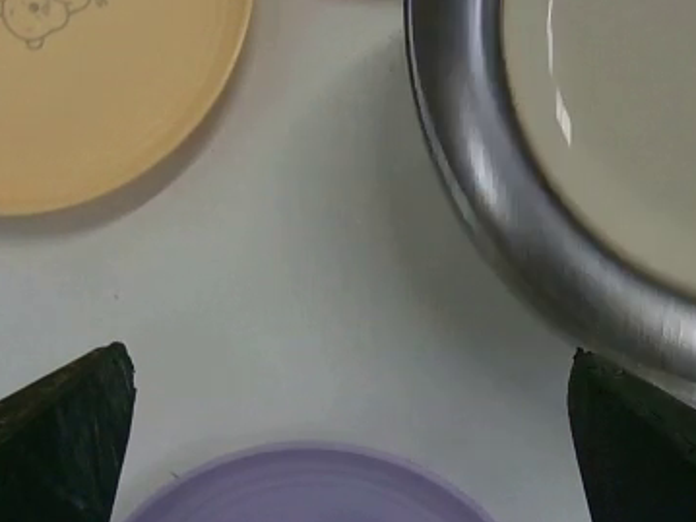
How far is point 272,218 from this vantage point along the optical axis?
33.0 cm

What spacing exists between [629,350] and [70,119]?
0.834 ft

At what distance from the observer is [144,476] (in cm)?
32.3

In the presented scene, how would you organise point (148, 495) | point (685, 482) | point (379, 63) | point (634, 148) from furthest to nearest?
point (379, 63), point (148, 495), point (634, 148), point (685, 482)

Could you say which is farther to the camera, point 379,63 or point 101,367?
point 379,63

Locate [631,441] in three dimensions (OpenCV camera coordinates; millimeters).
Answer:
(41, 26, 108)

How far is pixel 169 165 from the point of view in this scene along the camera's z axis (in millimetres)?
337

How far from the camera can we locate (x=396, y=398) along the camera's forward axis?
0.317 meters

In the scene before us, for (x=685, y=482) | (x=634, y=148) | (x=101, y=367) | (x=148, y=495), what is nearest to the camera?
(x=685, y=482)

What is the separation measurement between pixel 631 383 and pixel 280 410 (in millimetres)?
220

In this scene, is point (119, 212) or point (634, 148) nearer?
point (634, 148)

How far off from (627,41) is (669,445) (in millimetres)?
139

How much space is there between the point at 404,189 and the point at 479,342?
0.073 m

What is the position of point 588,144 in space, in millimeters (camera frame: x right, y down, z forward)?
(67, -32, 207)

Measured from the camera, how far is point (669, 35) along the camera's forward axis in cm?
19.9

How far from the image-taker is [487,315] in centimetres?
31.6

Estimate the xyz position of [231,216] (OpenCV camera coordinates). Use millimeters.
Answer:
(-50, -19, 332)

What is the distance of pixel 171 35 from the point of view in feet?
1.110

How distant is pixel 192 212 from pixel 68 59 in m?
0.088

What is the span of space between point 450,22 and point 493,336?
0.496ft

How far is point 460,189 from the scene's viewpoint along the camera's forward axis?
0.690 ft

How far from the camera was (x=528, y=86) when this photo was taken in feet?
0.681

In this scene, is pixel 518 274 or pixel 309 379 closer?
pixel 518 274
